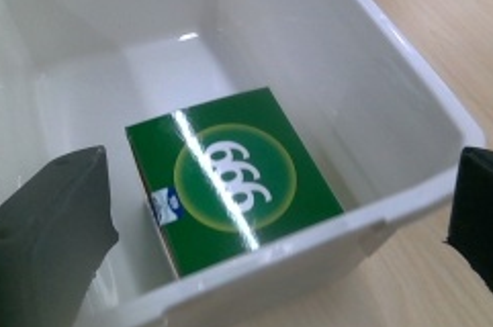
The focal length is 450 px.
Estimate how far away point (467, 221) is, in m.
0.093
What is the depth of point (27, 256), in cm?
6.5
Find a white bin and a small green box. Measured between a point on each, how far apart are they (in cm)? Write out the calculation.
White bin: at (119, 9), depth ≈ 31.0 cm
Small green box: at (236, 189), depth ≈ 19.2 cm
Offset in the image plane ≈ 14.1 cm
Depth offset = 31.0 − 19.2 = 11.8 cm
Distance = √(offset in the image plane² + depth offset²) = √(14.1² + 11.8²) = 18.4 cm
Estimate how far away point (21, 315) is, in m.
0.067
